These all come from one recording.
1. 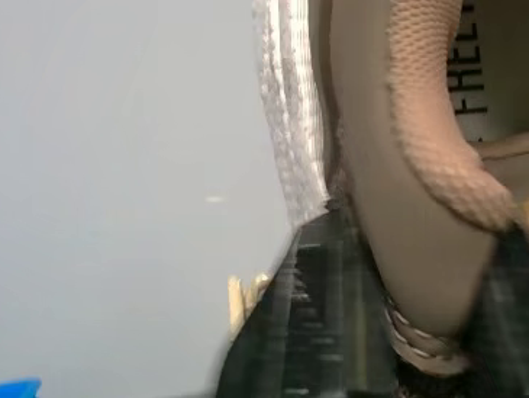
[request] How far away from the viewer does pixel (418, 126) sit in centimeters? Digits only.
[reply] 6.4
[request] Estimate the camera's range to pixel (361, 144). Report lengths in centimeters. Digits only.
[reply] 7.0
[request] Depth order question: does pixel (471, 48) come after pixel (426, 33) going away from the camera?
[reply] Yes.
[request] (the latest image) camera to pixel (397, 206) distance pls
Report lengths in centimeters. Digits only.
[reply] 6.7
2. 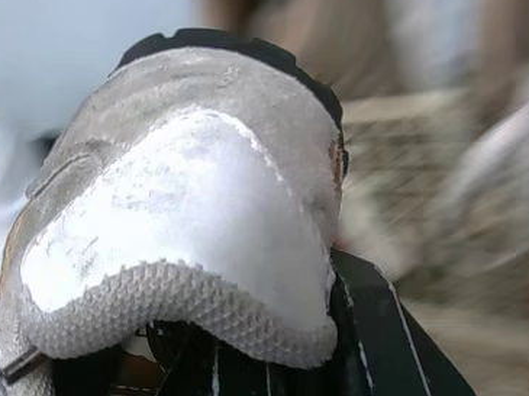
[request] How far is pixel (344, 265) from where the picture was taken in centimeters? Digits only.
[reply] 8.1
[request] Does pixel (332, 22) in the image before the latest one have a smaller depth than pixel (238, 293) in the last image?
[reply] No.
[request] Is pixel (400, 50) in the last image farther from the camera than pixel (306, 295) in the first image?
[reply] Yes.
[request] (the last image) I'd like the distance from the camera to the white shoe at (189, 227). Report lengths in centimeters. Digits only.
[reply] 5.7
